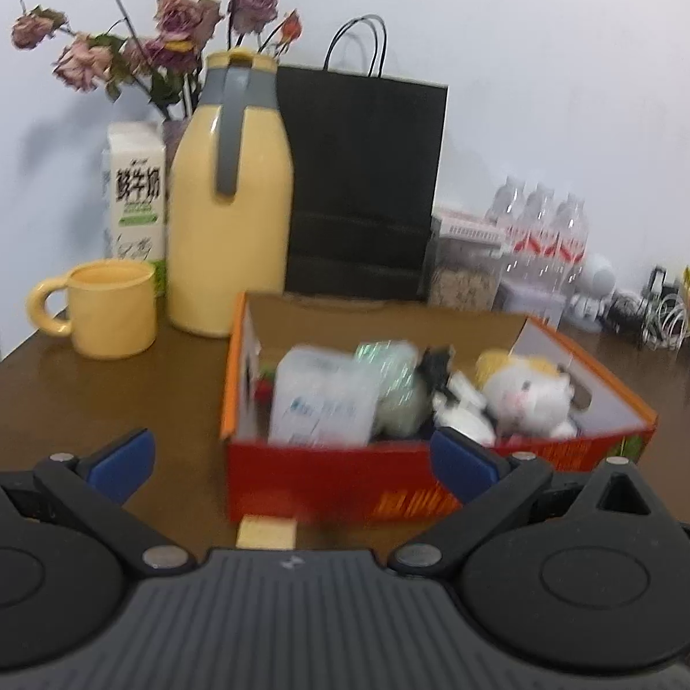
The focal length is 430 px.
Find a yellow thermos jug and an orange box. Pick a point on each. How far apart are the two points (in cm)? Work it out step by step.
Yellow thermos jug: pixel (232, 163), depth: about 37.7 cm
Orange box: pixel (384, 479), depth: about 22.2 cm
Offset in the image plane: about 25.5 cm
Depth offset = 37.7 - 22.2 = 15.5 cm
Distance = sqrt(offset in the image plane^2 + depth offset^2) = sqrt(25.5^2 + 15.5^2) = 29.8 cm
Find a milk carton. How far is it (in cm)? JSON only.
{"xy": [133, 155], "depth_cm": 48.2}
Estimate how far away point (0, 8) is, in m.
0.518
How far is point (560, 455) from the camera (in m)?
0.232
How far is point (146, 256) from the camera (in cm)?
54.2
